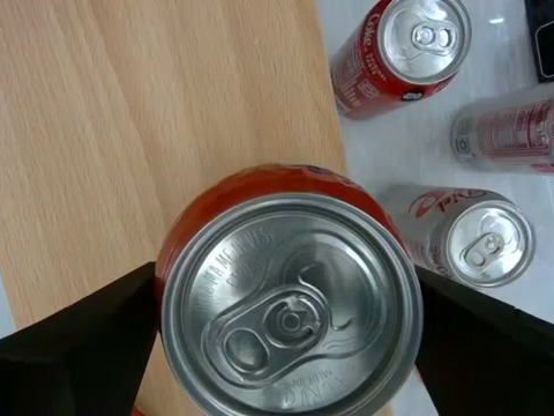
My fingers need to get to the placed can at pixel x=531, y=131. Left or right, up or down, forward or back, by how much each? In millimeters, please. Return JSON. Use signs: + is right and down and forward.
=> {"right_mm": 180, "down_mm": -22, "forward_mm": 148}
